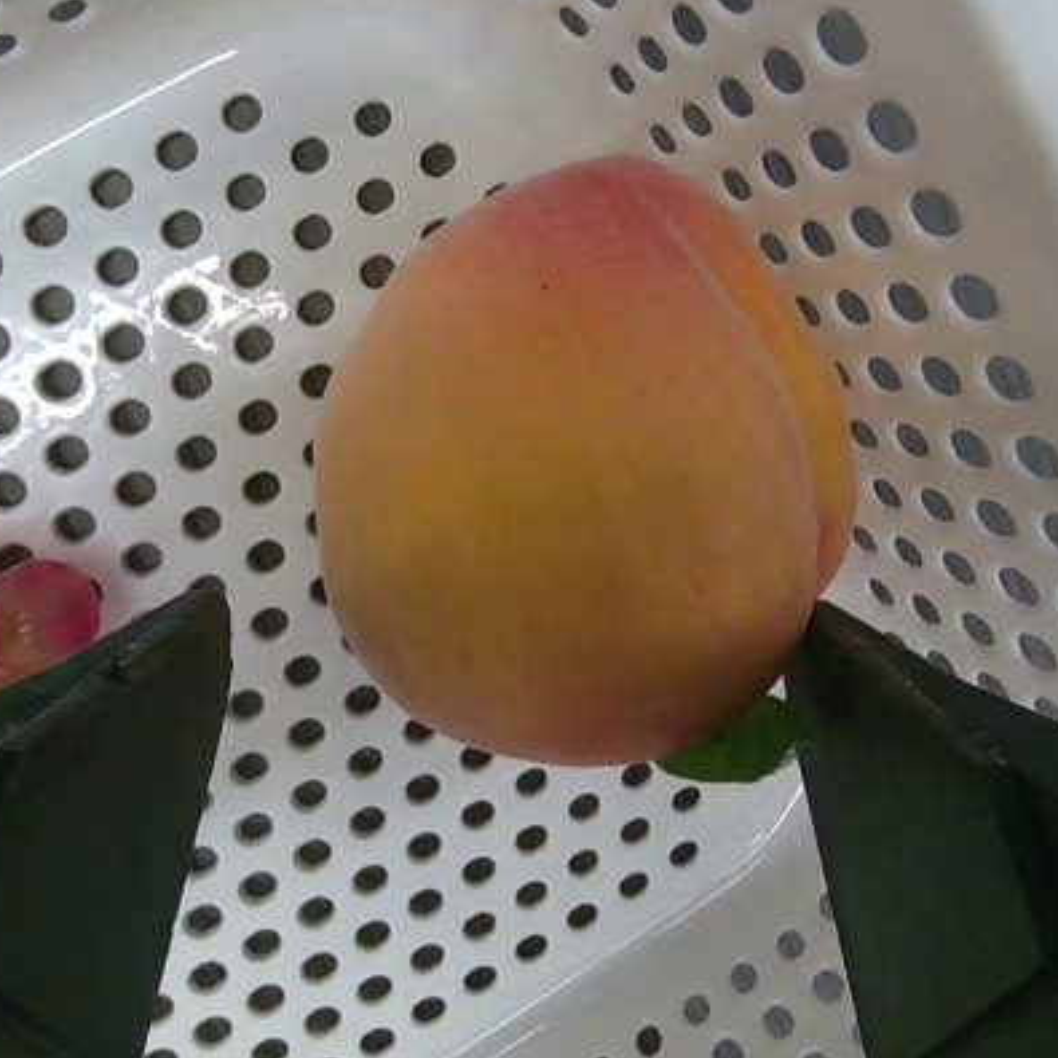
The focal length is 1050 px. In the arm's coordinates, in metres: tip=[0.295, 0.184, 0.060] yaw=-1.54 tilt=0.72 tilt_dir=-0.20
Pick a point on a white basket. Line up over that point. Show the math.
White basket: pixel (54, 156)
Spot straight below the gripper: (501, 628)
Offset right in the image ≈ -0.064 m
Offset up in the image ≈ 0.067 m
Image right, in the arm's axes = (cos(yaw), sin(yaw)) = (cos(-1.54), sin(-1.54)) = (0.031, -1.000)
Image up, in the arm's axes = (-sin(yaw), cos(yaw)) = (1.000, 0.031)
Move = offset right * image right + offset up * image up = -0.064 * (0.031, -1.000) + 0.067 * (1.000, 0.031) = (0.065, 0.066) m
New position = tip + move = (0.295, 0.184) + (0.065, 0.066) = (0.360, 0.250) m
Length of the move = sqrt(0.065^2 + 0.066^2) = 0.093 m
Lined up before the move (within 0.02 m)? 0.093 >= 0.02, so no
